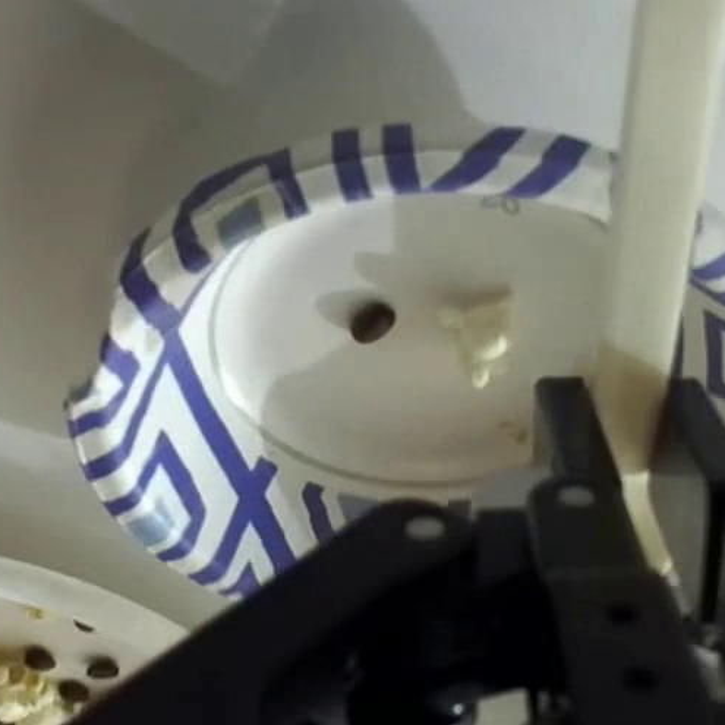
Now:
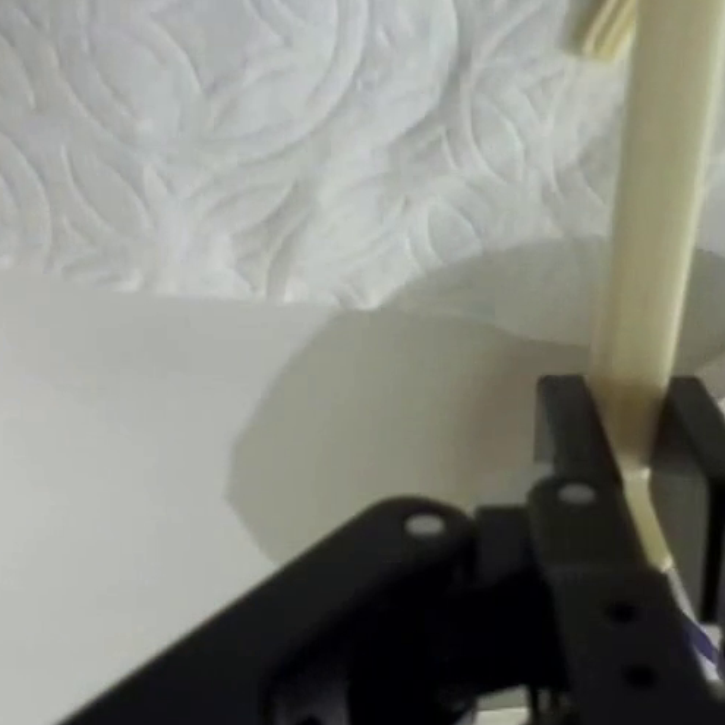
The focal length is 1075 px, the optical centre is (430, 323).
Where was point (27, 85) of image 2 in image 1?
out of view
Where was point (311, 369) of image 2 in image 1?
out of view
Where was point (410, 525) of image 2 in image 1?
on the gripper
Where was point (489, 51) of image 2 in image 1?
out of view
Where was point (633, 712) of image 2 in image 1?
on the gripper
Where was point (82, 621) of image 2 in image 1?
out of view
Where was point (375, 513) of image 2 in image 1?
on the gripper
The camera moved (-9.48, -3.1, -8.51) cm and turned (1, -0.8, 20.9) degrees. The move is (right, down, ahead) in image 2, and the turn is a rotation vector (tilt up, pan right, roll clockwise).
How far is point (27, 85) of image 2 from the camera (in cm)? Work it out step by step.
Match in image 1: out of view, so can't triangulate
Depth by eye: about 20.2 cm
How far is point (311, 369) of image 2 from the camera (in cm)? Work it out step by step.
Match in image 1: out of view, so can't triangulate
Depth by eye: about 26.6 cm
